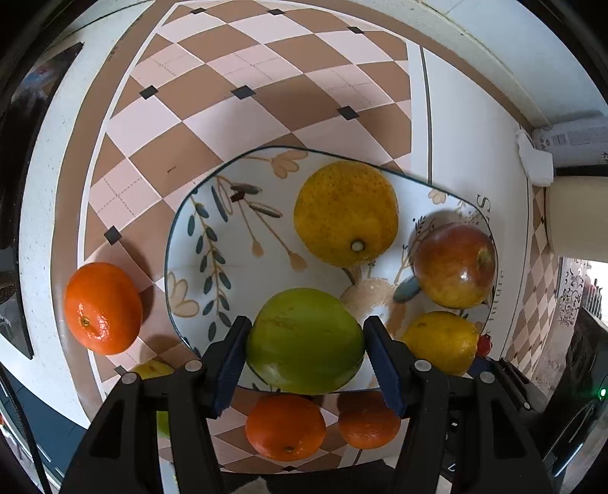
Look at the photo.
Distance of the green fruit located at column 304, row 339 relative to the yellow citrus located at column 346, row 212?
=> Approx. 5.7 centimeters
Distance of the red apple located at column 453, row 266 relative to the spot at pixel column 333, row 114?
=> Approx. 13.9 centimeters
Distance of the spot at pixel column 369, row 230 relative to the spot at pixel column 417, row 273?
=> Approx. 7.8 centimeters
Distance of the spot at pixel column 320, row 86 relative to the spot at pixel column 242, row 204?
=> Approx. 11.6 centimeters
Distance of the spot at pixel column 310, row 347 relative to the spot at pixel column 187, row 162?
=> Approx. 14.2 centimeters
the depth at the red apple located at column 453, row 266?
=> Approx. 12.3 centimeters
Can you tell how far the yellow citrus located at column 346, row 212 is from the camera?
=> Approx. 10.2 centimeters
